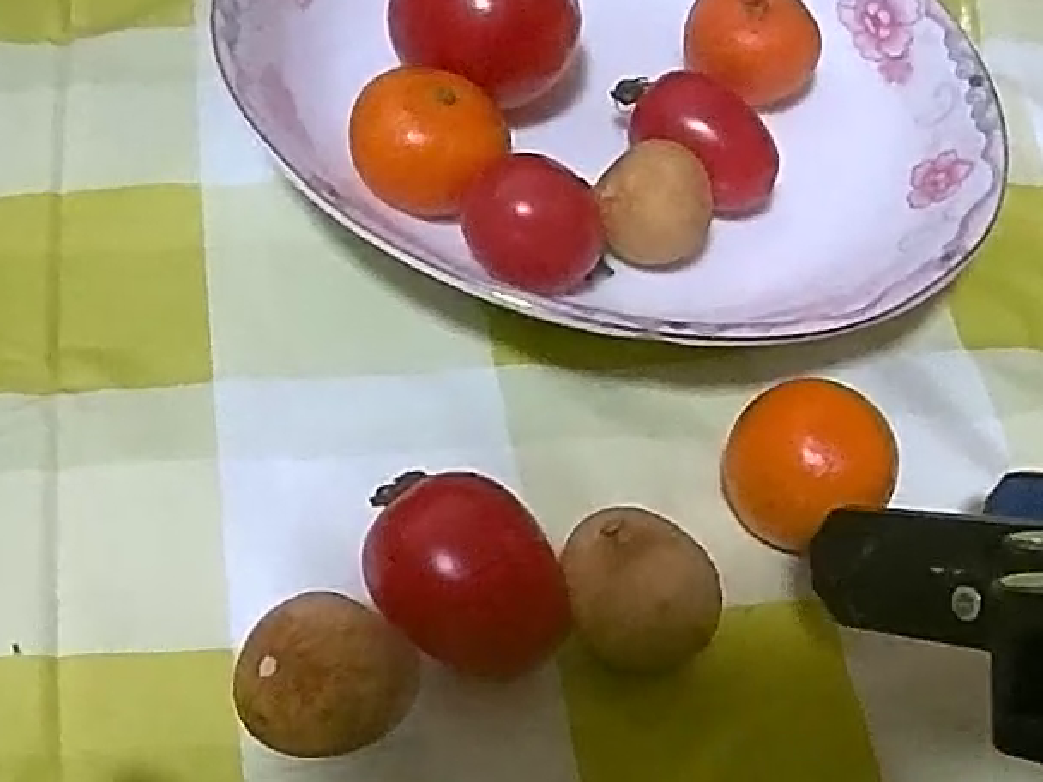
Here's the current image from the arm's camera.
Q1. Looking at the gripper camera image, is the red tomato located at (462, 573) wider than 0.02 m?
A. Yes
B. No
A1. A. Yes

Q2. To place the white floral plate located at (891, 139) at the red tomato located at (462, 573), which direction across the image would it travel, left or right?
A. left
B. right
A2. A. left

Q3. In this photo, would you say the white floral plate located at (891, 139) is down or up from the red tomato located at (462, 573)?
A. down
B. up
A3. B. up

